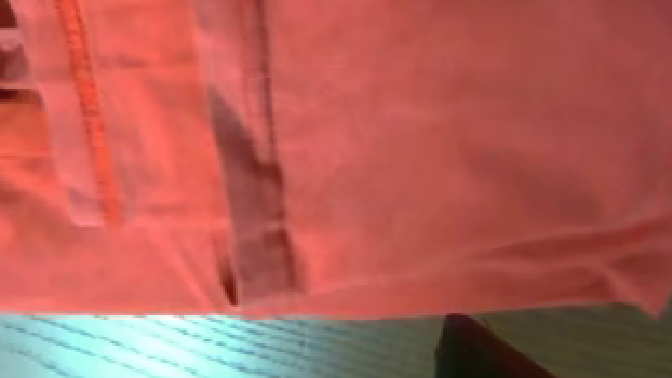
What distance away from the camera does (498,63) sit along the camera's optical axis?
17.6 cm

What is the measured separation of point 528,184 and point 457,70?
3.7 cm

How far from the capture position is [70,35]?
17.6 cm

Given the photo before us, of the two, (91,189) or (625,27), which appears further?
(91,189)

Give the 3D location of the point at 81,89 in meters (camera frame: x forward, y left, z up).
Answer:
(0.184, 0.070, 0.027)

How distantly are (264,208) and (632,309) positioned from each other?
14.3 centimetres

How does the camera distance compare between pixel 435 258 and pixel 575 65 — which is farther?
pixel 435 258

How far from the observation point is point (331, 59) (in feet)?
0.575

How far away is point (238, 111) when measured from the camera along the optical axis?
18.1 cm

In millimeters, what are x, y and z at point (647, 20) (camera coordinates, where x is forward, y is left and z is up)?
(174, -70, 39)

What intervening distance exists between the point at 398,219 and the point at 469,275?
32 mm

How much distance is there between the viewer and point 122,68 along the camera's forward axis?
0.182 meters

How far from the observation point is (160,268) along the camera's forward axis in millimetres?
253

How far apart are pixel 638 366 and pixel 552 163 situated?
0.391ft

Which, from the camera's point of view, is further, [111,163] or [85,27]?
[111,163]

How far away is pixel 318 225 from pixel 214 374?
109 mm

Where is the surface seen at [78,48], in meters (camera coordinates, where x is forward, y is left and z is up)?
(0.178, 0.069, 0.037)

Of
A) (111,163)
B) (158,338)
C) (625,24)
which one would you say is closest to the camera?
(625,24)

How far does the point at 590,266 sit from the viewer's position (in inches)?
8.60

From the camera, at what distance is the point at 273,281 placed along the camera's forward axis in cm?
20.6

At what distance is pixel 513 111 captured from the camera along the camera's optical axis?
0.182 meters

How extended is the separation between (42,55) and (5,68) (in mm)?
30

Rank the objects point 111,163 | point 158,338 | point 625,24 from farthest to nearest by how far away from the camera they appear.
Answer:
1. point 158,338
2. point 111,163
3. point 625,24
